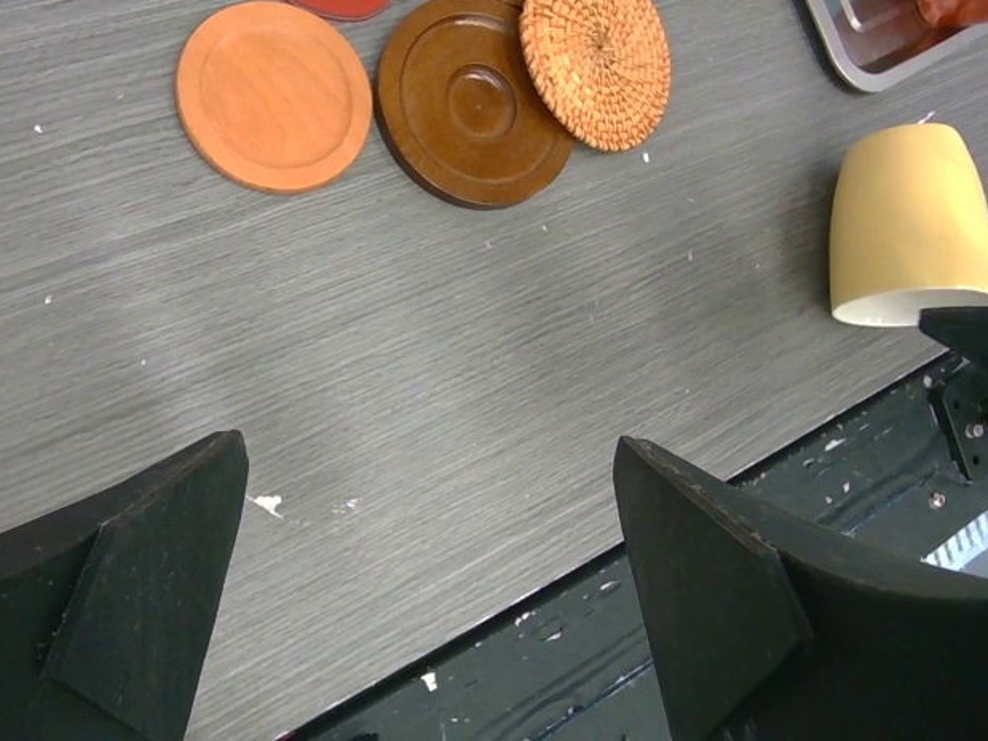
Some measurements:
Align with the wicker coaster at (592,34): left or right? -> right
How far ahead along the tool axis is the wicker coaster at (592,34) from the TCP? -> 29.1 cm
